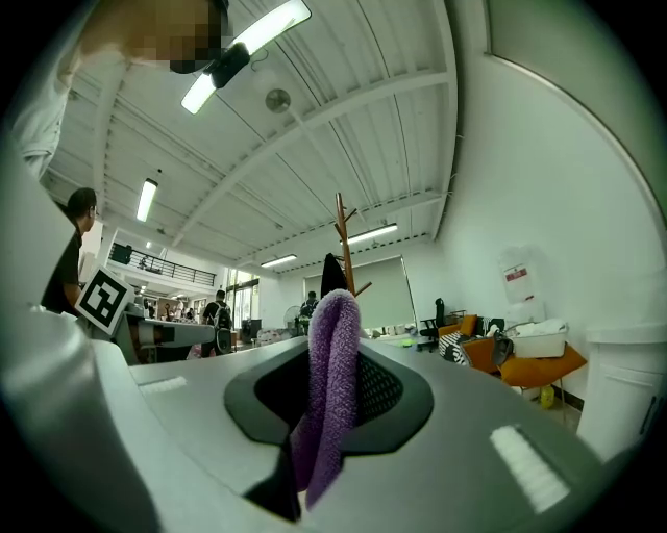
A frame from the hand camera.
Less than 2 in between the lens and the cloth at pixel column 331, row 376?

no

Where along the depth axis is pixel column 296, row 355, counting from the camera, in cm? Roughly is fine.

In camera coordinates, pixel column 296, row 355 has a depth of 7 cm.

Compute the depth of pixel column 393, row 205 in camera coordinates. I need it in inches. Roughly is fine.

The distance from the camera to pixel column 393, row 205 is 103 in.

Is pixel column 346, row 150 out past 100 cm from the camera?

yes

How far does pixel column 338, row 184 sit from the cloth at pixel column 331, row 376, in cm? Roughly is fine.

Between the cloth at pixel column 331, row 376 and pixel column 338, row 184, the distance is 245 cm.

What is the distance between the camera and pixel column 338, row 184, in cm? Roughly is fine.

Looking through the camera, pixel column 338, row 184 is about 220 cm away.

